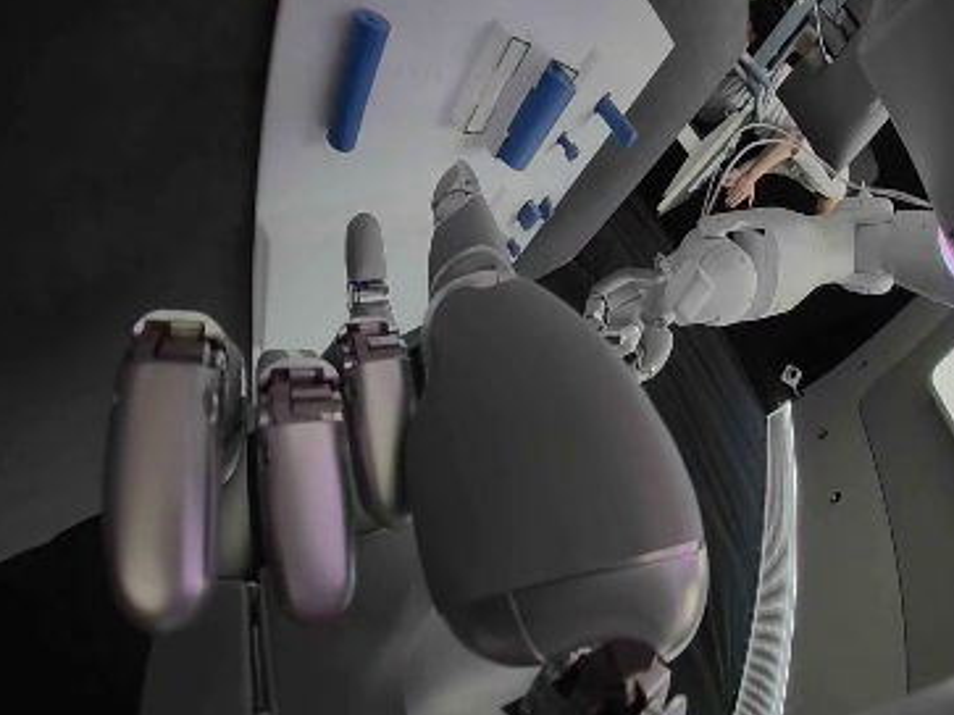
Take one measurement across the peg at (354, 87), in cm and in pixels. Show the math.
True size: about 5.1 cm
Opposite edges: (340, 151), (373, 11)
Apparent size = sqrt((373 - 340)^2 + (151 - 11)^2) = 144 px
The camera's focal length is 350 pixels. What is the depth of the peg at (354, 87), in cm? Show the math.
Depth = focal length * true size / apparent size = 350 * 5.1 / 144 = 12.4 cm
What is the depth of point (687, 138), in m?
1.244
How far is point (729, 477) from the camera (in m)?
1.696
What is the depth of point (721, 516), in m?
1.549
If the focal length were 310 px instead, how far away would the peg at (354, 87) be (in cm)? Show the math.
Depth = focal length * true size / apparent size = 310 * 5.1 / 144 = 11.0 cm
